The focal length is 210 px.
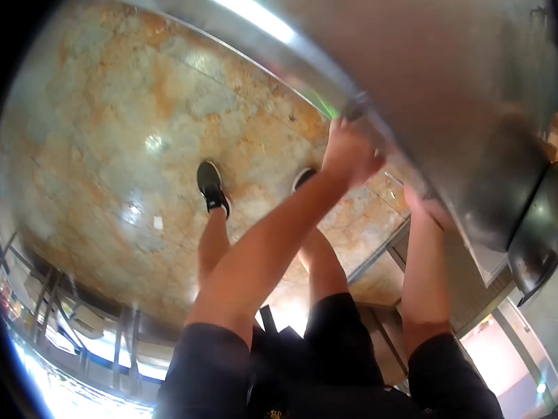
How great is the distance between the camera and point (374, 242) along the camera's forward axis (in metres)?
1.352

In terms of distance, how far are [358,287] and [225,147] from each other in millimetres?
1610

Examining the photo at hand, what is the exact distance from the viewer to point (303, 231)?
0.292 m

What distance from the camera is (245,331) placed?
0.234 m

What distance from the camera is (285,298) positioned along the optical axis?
5.118ft

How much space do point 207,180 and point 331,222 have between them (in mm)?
695

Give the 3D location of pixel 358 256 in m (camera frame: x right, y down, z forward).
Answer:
(0.531, 0.323, 1.358)

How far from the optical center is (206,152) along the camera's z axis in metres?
0.834

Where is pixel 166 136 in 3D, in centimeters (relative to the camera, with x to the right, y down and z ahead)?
(-47.7, -29.6, 76.7)

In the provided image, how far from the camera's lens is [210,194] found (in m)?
0.866

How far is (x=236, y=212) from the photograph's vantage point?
3.237ft

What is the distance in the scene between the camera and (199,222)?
102.1cm

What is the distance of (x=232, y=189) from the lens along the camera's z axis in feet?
3.067

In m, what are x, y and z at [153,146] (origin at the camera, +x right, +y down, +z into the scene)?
(-0.539, -0.260, 0.762)
